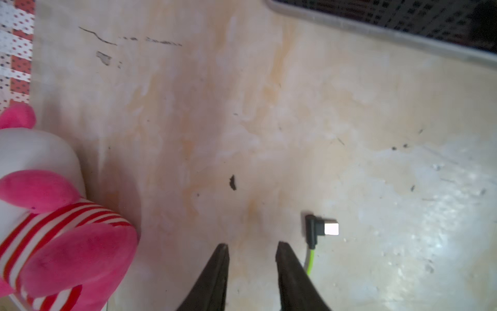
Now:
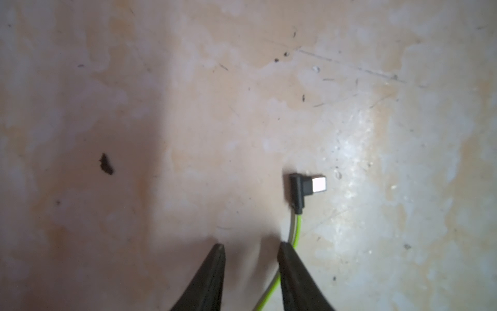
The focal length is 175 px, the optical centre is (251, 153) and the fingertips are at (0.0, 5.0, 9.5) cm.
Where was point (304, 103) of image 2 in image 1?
[412, 193]
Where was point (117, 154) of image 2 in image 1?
[242, 178]
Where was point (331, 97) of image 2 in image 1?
[446, 197]
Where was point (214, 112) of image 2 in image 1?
[322, 174]
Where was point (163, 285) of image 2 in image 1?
[245, 277]
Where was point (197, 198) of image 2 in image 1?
[288, 230]
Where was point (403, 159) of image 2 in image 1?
out of view
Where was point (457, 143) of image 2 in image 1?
out of view
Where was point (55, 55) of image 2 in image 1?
[222, 103]
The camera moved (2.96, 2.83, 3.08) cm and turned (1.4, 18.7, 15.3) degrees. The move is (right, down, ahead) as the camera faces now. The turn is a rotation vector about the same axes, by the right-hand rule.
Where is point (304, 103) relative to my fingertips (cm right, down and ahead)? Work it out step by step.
Match in image 1: (412, 193)
Lens distortion: small, but non-square pixels can throw off triangulation
Depth by eye ≈ 9.2 cm
Right of the camera = (x - centre x) * depth / focal length = (304 - 251) * 9.2 / 175 = 2.8 cm
Down from the camera = (y - centre y) * depth / focal length = (103 - 153) * 9.2 / 175 = -2.6 cm
From the fingertips = (right, down, depth) - fingertips = (2.8, -2.6, 9.2) - (0.0, 5.0, 9.5) = (2.8, -7.6, -0.3) cm
Would closing now pinch that exact spot? no
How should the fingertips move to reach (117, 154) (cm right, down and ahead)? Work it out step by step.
Match in image 1: (242, 178)
Lens distortion: small
Corrected for the turn = (242, 178) rotated by (-1.4, -18.7, -15.3) degrees = (190, 194)
Disparity in x = 190 - 117 = 73 px
Pixels from centre = 190 - 251 = -61 px
Depth = (focal length * move right - pixels from centre * move ahead) / disparity = (175 * 2.96 - (-61) * 3.08) / 73 = (518 - (-187.88)) / 73 = 705.88 / 73 = 9.7 cm
Right of the camera = (x - centre x) * depth / focal length = (117 - 251) * 9.7 / 175 = -7.4 cm
Down from the camera = (y - centre y) * depth / focal length = (154 - 153) * 9.7 / 175 = 0.1 cm
From the fingertips = (right, down, depth) - fingertips = (-7.4, 0.1, 9.7) - (0.0, 5.0, 9.5) = (-7.4, -4.9, 0.2) cm
Would closing now pinch that exact spot? no
